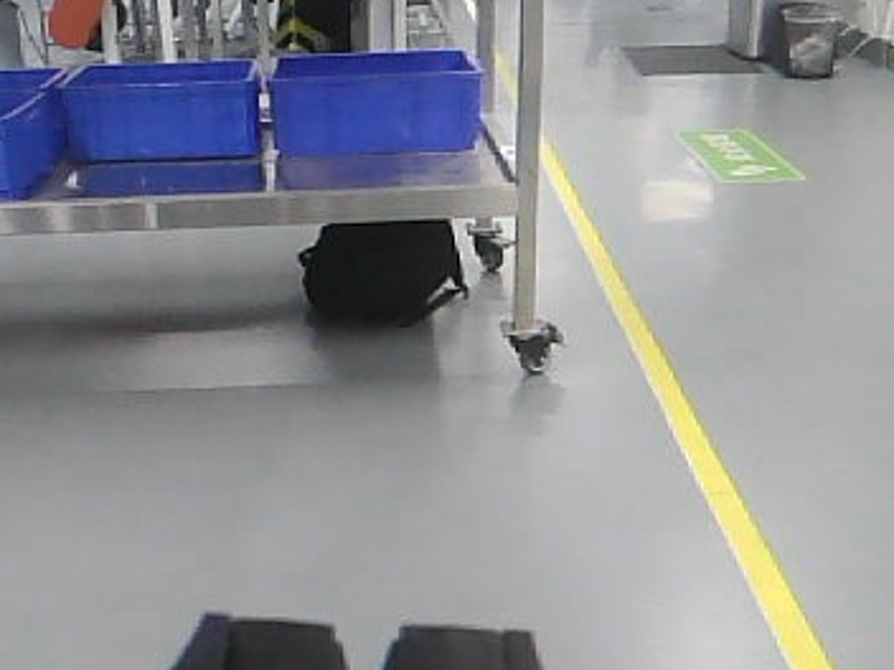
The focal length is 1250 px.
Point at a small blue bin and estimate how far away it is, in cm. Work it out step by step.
Position in the image: (135, 110)
Opposite edges: (67, 114), (258, 108)
Size in pixels = sqrt((258 - 67)**2 + (114 - 108)**2) = 191 px
Real size ~ 40.2 cm
Depth = focal length * real size / size in pixels = 1250 * 40.2 / 191 = 263.1 cm
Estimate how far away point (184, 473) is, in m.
2.15
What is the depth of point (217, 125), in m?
2.66
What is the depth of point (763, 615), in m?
1.73
